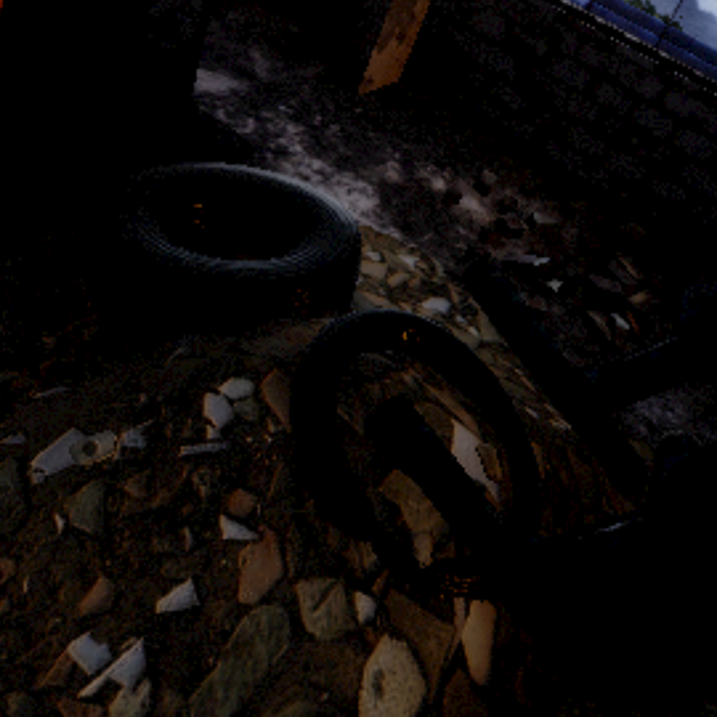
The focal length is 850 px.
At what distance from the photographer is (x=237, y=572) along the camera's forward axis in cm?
321

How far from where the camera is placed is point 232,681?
3.13m

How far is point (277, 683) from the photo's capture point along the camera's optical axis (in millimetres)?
3117

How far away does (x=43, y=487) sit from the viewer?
11.2 ft

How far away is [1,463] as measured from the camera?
348cm

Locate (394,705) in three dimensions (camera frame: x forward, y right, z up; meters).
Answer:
(3.18, 0.15, -1.11)

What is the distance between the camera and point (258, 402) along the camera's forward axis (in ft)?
11.5

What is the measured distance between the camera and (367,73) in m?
7.29

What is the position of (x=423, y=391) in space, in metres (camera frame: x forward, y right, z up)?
(3.85, 0.31, -0.11)

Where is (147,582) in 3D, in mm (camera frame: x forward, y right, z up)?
(3230, -687, -708)

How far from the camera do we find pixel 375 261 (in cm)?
556

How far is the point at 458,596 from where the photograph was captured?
11.3ft

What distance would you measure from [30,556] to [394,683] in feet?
4.33
